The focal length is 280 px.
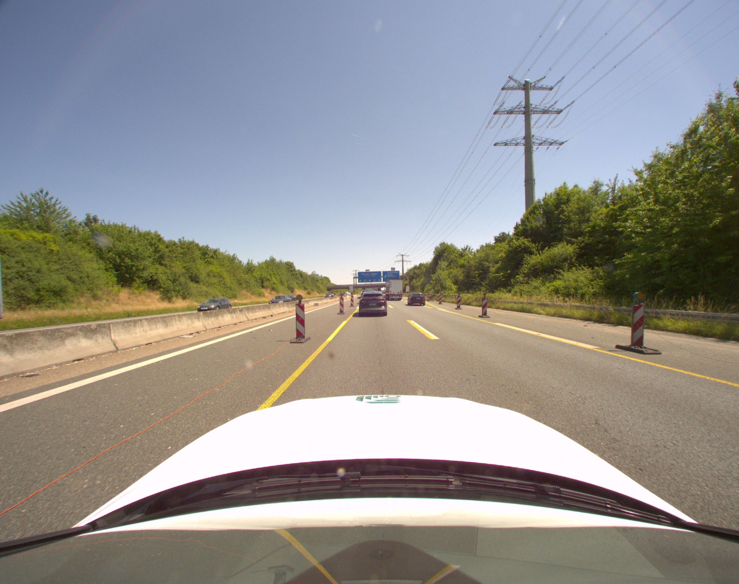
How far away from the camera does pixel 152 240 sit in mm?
40842

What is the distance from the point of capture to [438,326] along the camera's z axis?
12.2 meters

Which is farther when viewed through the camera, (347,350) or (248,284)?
(248,284)

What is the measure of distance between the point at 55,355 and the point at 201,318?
5470 mm

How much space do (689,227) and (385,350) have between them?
589 inches

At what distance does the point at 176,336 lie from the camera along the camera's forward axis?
9725mm

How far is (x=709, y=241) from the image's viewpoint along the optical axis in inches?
473

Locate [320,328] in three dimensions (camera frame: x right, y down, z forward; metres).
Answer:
(-2.30, 1.61, 11.84)

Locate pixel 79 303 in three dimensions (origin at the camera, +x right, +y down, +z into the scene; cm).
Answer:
(-2817, 127, 2642)

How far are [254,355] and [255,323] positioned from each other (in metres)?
7.96

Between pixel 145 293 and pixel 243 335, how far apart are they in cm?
3643

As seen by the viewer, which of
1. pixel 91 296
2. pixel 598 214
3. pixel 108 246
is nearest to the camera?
pixel 598 214

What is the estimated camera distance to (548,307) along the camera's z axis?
1816cm

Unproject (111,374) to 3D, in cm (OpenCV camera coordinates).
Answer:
(-504, 159, 531)

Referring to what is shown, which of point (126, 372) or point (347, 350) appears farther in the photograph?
point (347, 350)

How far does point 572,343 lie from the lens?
7985mm

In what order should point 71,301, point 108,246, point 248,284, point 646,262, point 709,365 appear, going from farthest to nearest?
point 248,284, point 108,246, point 71,301, point 646,262, point 709,365

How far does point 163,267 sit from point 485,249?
51.6 m

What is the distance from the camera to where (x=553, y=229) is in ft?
99.0

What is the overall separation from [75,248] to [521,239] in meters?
49.2

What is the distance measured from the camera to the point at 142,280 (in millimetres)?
36976

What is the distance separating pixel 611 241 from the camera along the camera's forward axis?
72.8 ft

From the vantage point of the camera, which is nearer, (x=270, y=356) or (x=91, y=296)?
(x=270, y=356)
